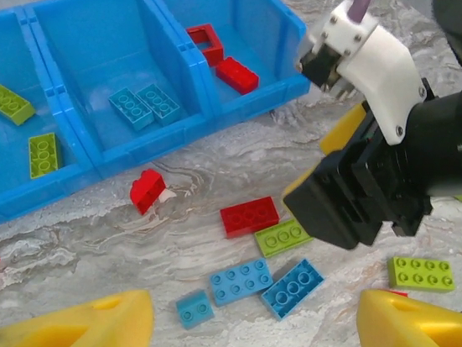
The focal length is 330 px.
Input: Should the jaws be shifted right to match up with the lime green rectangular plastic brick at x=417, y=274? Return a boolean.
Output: true
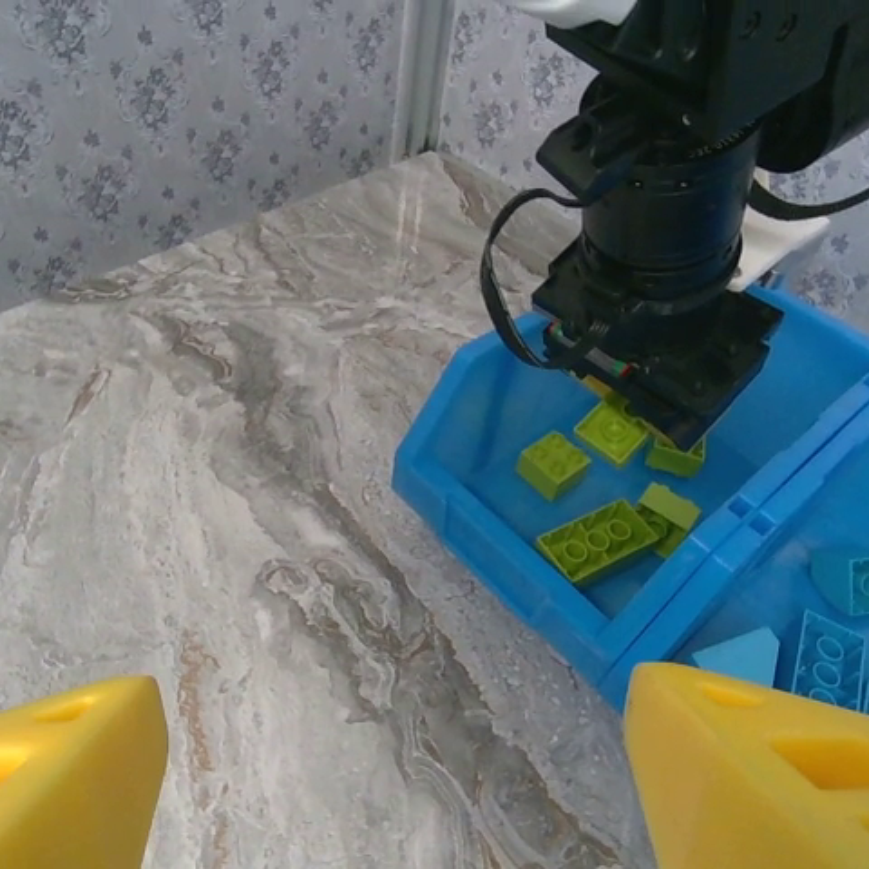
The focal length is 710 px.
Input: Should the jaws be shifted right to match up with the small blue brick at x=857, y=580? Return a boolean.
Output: true
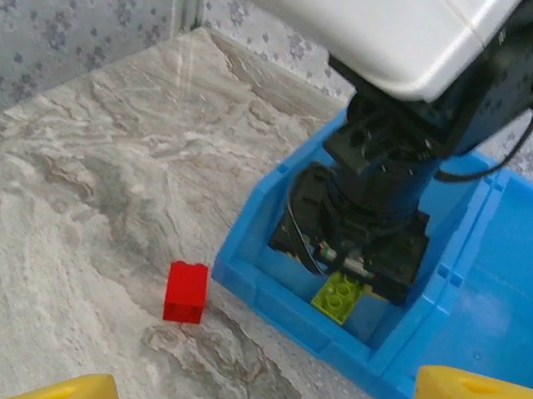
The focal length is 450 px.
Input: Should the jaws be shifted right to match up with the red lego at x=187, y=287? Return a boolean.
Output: false
